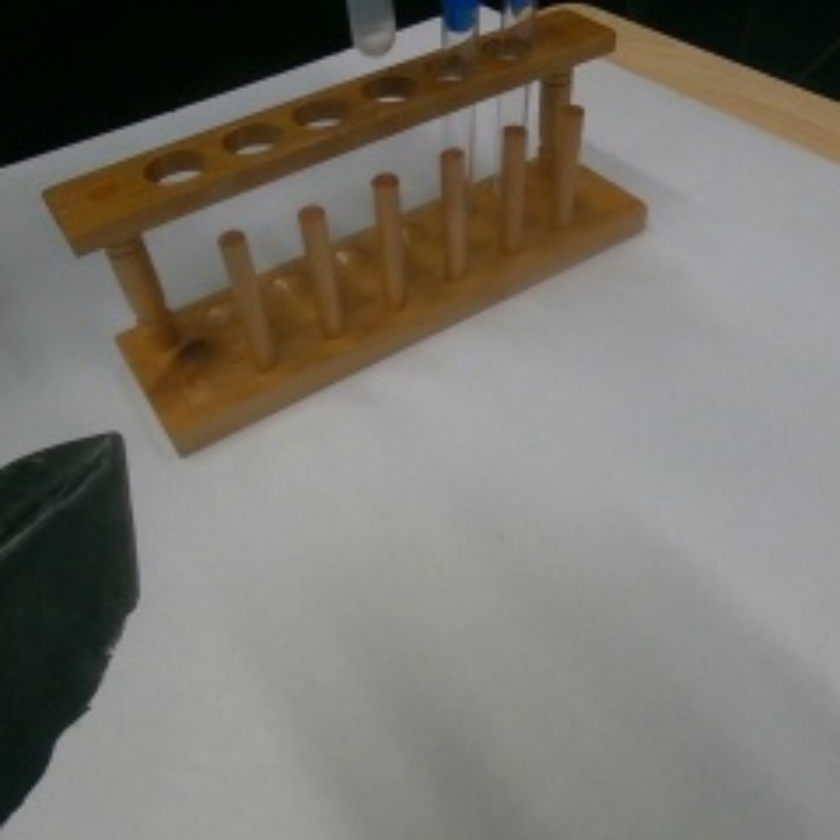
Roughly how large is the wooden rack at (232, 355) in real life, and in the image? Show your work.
Real span ~ 21.3 cm
Edges: (135, 313), (569, 100)
Apparent span = sqrt((569 - 135)**2 + (313 - 100)**2) = 483 px
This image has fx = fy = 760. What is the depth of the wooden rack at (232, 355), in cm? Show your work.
Distance from the camera = focal length * real span / apparent span = 760 * 21.3 / 483 = 33.5 cm
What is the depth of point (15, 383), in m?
0.323
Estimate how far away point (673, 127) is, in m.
0.433
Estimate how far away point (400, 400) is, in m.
0.303
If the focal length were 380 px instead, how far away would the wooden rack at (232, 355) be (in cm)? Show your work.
Distance from the camera = focal length * real span / apparent span = 380 * 21.3 / 483 = 16.8 cm
